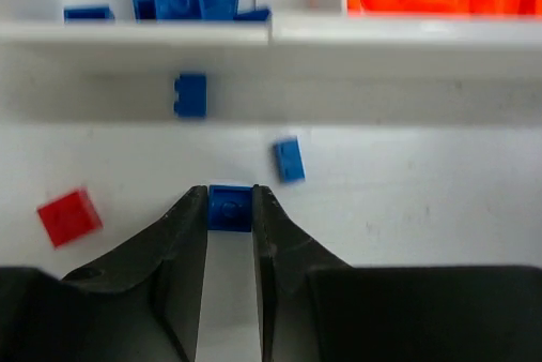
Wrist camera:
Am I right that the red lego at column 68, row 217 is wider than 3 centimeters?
No
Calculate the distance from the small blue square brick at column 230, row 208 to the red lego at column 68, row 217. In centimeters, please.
5.6
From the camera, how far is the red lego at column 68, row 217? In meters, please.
0.145
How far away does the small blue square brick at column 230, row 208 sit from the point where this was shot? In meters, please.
0.145
